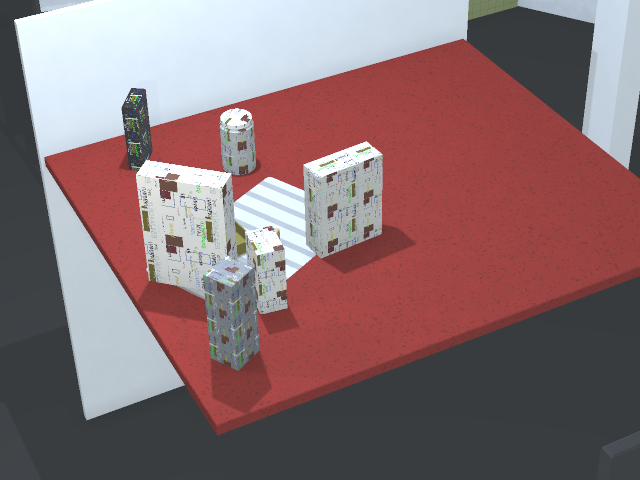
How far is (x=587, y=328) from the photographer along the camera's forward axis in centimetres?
419.9

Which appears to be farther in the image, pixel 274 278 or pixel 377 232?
pixel 377 232

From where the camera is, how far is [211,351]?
274.0cm

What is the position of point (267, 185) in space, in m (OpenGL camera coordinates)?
(-0.127, 0.132, -3.242)

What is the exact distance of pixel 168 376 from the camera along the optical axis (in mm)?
3980

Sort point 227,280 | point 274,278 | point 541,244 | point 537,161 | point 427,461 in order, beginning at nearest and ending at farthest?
point 227,280 < point 274,278 < point 541,244 < point 537,161 < point 427,461

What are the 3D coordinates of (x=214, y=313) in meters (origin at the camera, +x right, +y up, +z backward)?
(-0.211, -0.147, -2.665)

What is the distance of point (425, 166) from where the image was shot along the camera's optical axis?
3294 millimetres

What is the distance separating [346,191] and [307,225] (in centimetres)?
13.2

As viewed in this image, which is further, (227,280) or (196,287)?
(196,287)

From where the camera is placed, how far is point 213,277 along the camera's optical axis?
8.568 ft

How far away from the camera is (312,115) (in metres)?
3.491

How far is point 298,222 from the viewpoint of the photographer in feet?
10.237

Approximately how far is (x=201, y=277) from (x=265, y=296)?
16.4 centimetres

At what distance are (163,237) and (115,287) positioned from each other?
34.36 inches

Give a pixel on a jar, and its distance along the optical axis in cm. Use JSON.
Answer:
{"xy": [237, 142], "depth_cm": 321.3}

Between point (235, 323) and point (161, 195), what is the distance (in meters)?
0.342

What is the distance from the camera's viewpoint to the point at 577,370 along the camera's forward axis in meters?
4.048
